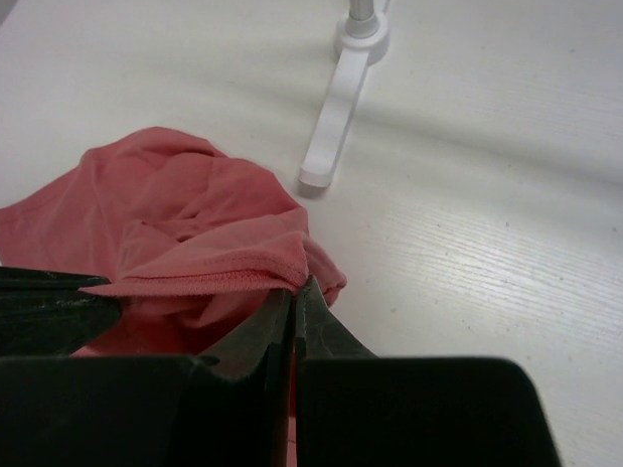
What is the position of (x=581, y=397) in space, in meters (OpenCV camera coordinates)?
(0.212, 0.128, 0.308)

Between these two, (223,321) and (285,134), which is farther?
(285,134)

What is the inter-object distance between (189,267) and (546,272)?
31.7cm

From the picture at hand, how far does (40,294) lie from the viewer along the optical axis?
0.124m

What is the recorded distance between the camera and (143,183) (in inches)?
16.35

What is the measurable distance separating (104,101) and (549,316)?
542 mm

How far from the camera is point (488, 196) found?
0.369 metres

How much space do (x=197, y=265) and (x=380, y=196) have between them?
27.5cm

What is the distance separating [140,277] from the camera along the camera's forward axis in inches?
5.57

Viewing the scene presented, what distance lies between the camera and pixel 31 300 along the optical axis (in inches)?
4.72

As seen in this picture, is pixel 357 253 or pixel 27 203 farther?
pixel 27 203

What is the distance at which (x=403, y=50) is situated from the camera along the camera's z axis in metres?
0.434

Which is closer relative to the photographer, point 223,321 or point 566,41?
point 223,321

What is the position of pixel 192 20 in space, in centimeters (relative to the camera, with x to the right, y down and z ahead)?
(-15.2, -27.3, 50.6)

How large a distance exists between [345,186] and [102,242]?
25.3 centimetres

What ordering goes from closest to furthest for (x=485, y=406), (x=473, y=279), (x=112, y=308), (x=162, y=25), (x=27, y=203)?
(x=485, y=406)
(x=112, y=308)
(x=473, y=279)
(x=27, y=203)
(x=162, y=25)

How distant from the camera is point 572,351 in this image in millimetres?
318

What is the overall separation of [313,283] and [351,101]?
0.311 metres

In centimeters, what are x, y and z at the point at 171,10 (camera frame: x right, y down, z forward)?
(-18.5, -29.4, 51.9)

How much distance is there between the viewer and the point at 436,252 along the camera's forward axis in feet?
1.190

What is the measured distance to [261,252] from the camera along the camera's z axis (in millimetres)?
137

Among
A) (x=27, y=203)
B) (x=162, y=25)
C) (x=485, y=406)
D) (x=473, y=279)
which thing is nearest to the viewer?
(x=485, y=406)

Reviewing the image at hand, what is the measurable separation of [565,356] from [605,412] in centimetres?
4.6
